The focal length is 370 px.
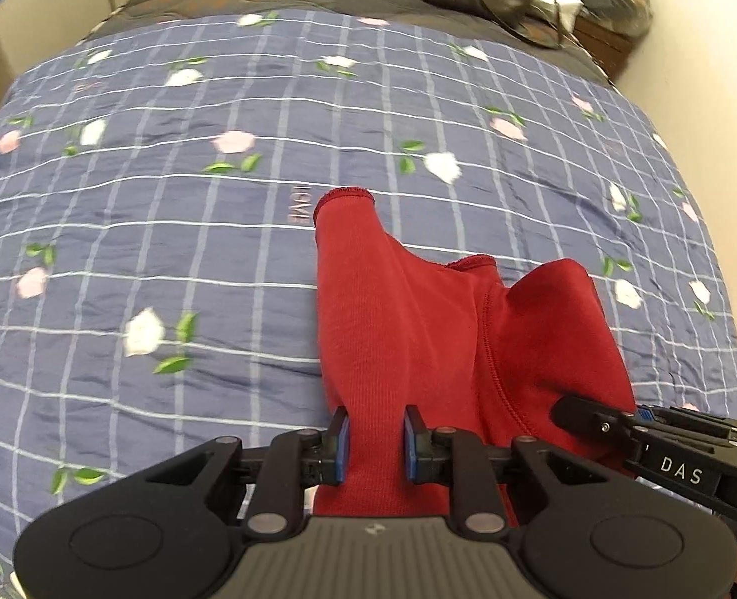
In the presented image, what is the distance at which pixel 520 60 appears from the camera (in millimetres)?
598

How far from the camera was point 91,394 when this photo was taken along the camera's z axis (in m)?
0.276

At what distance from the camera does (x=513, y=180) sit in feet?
1.481

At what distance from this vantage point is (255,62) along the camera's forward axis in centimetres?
48.1

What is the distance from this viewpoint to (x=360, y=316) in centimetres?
17.2

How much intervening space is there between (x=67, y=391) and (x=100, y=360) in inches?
2.10

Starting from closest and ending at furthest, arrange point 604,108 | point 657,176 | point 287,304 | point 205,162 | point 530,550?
point 530,550, point 287,304, point 205,162, point 657,176, point 604,108

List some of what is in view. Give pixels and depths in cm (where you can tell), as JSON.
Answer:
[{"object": "flowered blue bedspread", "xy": [173, 219], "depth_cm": 36.7}, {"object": "red garment", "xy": [403, 320]}]

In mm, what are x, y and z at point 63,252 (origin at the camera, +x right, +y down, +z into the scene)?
(-367, -65, 332)

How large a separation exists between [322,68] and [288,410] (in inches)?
19.25

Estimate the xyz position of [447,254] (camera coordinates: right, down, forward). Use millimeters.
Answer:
(84, -48, 389)

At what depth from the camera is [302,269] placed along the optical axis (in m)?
0.358

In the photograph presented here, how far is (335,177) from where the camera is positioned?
417 mm

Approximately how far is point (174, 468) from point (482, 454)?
0.254 feet

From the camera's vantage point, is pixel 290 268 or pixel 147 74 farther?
pixel 147 74

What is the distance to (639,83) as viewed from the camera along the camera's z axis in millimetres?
1295

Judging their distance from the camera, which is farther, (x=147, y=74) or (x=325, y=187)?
(x=147, y=74)

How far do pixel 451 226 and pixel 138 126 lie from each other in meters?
0.453
